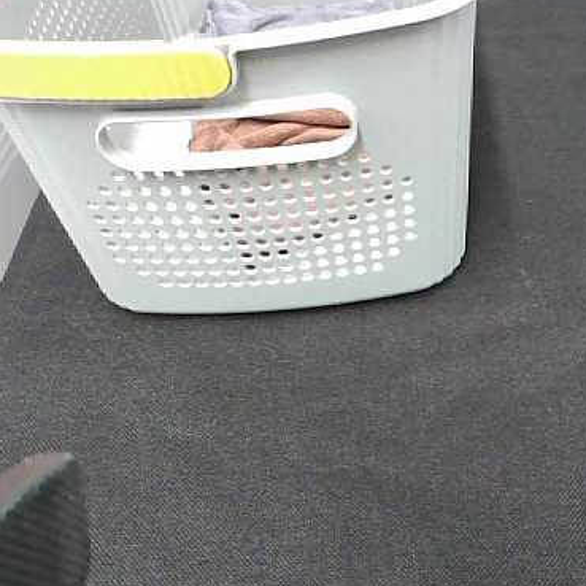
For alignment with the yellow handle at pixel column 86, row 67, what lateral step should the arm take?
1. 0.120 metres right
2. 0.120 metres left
2
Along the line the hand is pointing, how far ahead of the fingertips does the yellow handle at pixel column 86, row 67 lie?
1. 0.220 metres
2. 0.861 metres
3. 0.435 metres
1
